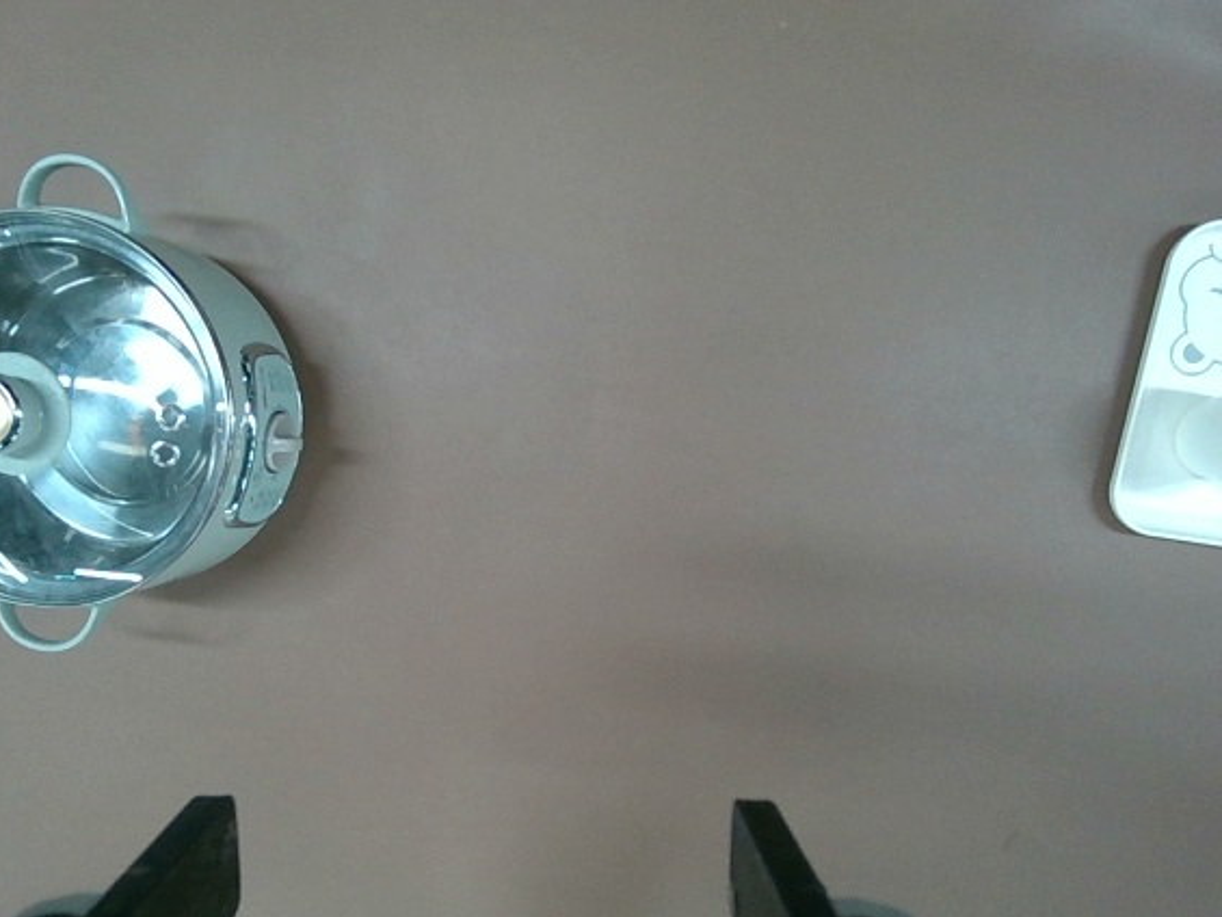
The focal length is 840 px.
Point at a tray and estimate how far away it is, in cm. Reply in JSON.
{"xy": [1171, 412], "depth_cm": 59.1}
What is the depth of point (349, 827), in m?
0.675
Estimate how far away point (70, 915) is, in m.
0.123
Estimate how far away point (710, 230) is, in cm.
60.1
